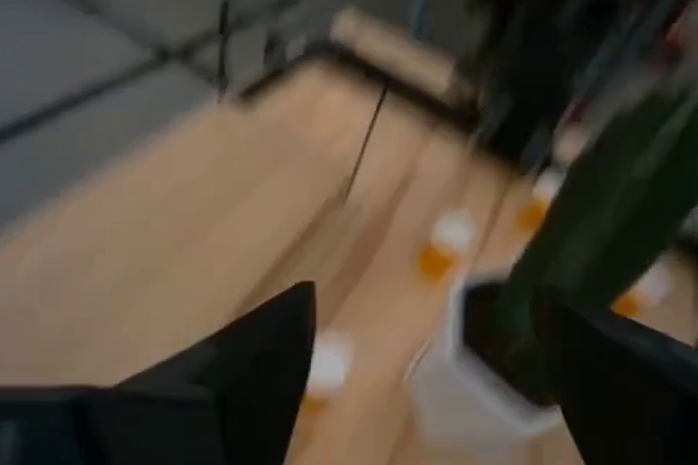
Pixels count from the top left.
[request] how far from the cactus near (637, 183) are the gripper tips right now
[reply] 161 mm
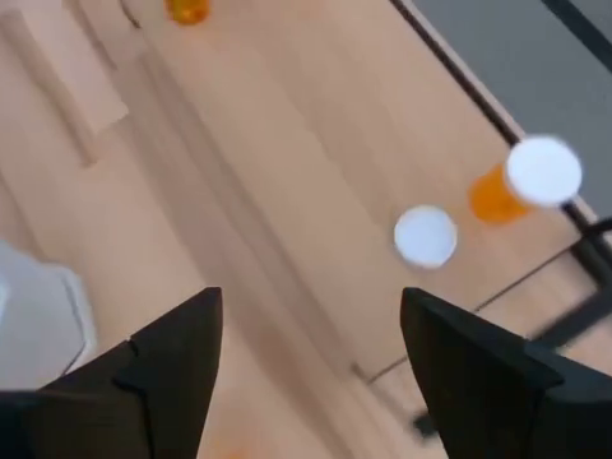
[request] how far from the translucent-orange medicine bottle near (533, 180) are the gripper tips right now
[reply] 214 mm
